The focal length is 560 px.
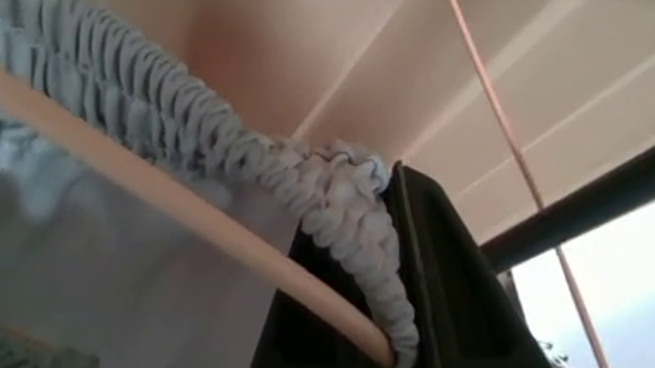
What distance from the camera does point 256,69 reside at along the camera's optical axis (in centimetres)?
57.5

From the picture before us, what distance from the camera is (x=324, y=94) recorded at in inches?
25.50

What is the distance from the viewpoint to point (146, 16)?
472 mm

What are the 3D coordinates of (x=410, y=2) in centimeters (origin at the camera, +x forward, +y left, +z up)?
(52.9, -7.7, 16.7)

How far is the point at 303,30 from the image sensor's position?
534 millimetres

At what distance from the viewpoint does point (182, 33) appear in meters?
0.501

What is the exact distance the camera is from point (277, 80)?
0.600 meters

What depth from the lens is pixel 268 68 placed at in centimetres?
57.6

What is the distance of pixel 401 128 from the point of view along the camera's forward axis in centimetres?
74.1

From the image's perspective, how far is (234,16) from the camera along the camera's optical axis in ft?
1.629
